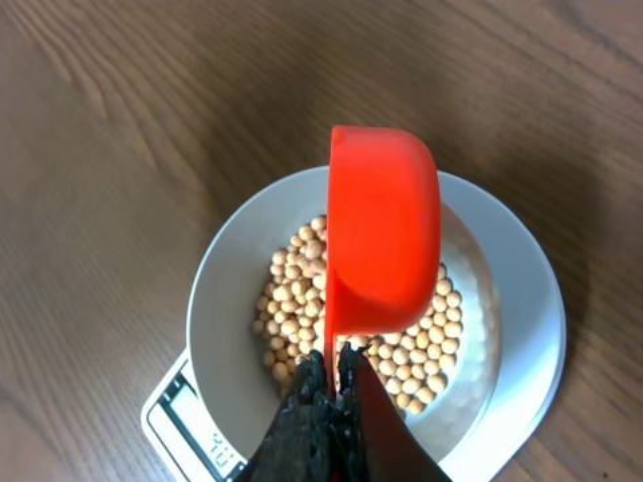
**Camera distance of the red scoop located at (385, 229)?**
9.9 cm

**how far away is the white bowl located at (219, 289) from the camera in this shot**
18.9 cm

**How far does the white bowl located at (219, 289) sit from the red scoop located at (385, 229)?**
11.0 cm

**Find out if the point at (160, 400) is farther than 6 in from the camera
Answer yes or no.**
yes

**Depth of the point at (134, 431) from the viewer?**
27.1 cm

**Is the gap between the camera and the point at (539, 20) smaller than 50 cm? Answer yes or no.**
yes

